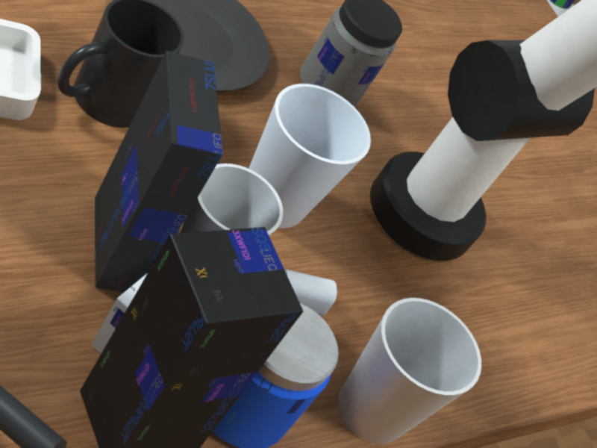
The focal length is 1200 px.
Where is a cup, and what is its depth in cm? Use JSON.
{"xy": [424, 355], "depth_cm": 98.9}
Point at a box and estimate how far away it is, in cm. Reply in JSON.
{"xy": [190, 340], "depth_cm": 74.5}
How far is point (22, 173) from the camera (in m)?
1.00
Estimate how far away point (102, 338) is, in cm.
91.0
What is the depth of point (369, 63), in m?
1.18
